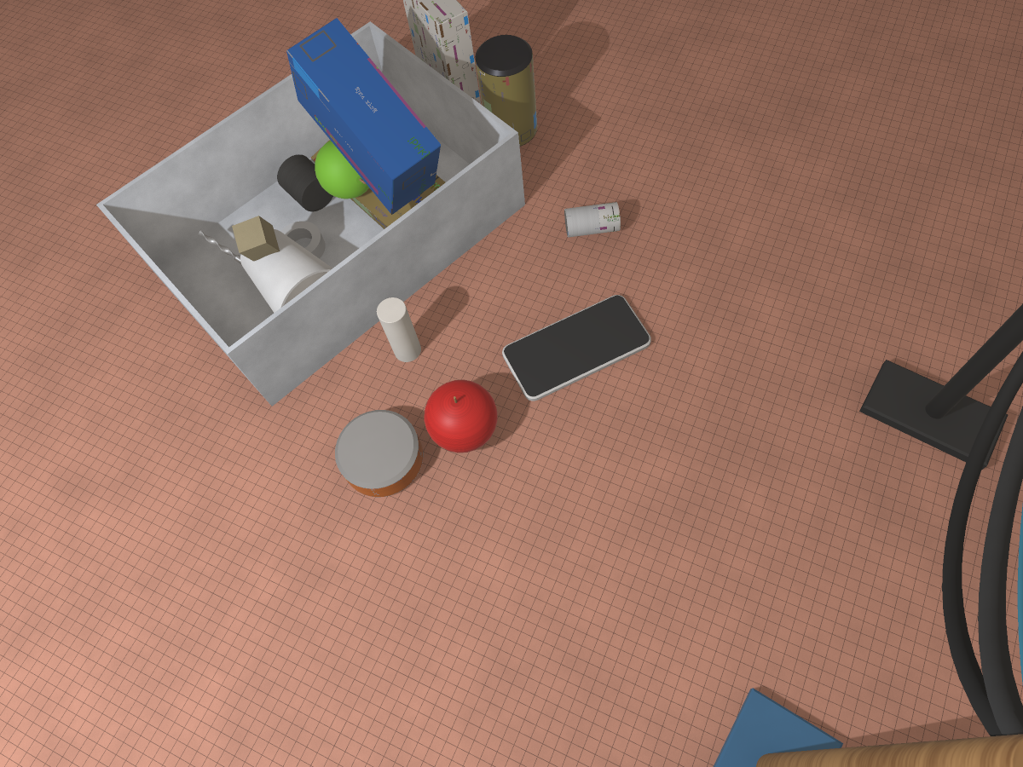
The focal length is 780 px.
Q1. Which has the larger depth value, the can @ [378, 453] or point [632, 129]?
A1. point [632, 129]

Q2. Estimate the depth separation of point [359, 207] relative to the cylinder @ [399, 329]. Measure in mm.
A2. 161 millimetres

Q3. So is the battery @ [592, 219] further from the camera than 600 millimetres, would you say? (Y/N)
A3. Y

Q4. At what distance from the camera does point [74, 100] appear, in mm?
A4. 1085 millimetres

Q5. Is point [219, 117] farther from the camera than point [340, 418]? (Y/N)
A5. Y

